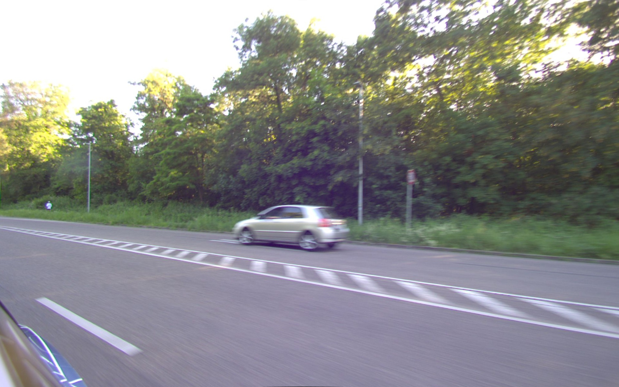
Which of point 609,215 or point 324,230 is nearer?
point 324,230

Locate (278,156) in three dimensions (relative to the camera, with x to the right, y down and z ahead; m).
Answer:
(-1.79, -2.43, 22.23)

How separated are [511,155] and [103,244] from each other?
18.3 m

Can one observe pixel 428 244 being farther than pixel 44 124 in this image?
No

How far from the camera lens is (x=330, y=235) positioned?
9735 mm

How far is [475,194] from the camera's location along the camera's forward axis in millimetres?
16605

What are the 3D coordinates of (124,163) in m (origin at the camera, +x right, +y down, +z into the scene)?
(-24.69, -3.90, 44.18)

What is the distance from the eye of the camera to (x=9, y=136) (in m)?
55.2

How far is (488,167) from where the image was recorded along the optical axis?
1649cm

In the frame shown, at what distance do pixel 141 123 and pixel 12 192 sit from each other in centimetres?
2793

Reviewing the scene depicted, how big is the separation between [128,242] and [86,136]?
40.2 metres

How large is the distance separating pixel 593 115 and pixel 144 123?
44.7 m

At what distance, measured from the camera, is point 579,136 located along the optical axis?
14265 millimetres

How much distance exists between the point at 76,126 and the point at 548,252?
57.8m

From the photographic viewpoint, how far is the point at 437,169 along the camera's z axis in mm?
19821

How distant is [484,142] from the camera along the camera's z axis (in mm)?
17873

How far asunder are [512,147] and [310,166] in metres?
11.0

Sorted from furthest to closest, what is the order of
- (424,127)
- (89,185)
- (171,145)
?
(89,185)
(171,145)
(424,127)

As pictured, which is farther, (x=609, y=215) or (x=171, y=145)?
(x=171, y=145)

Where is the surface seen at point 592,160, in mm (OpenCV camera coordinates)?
(12927, -1393, 14470)

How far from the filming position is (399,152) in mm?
20513

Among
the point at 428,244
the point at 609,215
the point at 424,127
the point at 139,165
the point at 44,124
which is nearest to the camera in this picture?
the point at 428,244

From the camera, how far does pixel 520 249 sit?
10.6 meters
